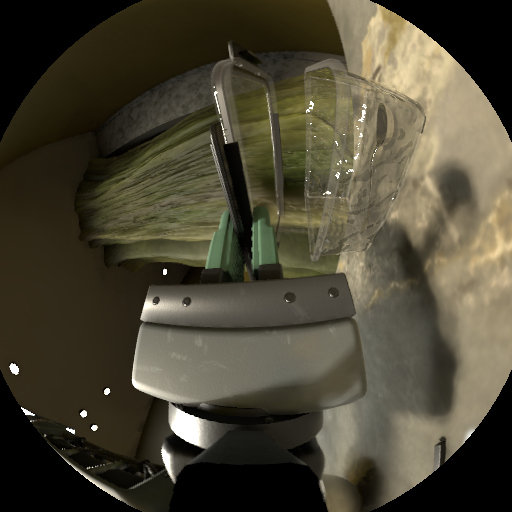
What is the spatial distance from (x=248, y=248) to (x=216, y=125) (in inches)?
3.52

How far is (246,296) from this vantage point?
0.065 metres

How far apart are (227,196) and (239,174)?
1.4cm

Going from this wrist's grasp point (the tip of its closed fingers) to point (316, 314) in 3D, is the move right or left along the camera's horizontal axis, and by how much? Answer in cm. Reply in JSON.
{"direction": "right", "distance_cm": 2.8}

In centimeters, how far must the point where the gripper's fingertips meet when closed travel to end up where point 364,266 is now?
19.2

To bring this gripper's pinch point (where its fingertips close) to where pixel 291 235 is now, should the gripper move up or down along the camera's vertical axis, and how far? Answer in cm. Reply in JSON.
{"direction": "up", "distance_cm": 9.1}

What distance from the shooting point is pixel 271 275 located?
76 millimetres

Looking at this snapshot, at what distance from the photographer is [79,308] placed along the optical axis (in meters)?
0.871

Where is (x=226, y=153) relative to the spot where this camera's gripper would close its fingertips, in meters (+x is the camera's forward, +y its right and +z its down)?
(-0.057, -0.009, -0.028)

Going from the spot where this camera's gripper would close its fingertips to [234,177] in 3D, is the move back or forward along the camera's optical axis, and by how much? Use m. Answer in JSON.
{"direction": "back", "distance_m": 0.046}

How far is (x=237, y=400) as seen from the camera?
40 mm

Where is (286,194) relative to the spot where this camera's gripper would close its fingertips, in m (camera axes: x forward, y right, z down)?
(0.565, 0.139, -0.246)

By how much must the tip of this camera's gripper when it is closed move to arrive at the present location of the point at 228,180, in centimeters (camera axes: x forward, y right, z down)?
(-5.4, -0.8, -1.4)

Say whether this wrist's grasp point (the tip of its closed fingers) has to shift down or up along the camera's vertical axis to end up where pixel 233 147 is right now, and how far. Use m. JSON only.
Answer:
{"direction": "up", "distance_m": 0.030}

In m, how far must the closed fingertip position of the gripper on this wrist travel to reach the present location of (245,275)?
2.550

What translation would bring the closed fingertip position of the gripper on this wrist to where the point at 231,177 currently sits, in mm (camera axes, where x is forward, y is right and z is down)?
(-46, -8, -20)

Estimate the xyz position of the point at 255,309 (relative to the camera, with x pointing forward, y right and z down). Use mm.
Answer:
(62, 0, 20)

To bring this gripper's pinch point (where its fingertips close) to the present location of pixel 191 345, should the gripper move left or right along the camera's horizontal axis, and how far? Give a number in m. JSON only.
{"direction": "left", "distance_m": 0.019}

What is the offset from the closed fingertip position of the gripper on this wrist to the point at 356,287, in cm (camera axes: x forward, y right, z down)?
(11.2, 17.2, 7.4)

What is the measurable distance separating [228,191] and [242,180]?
0.040 feet
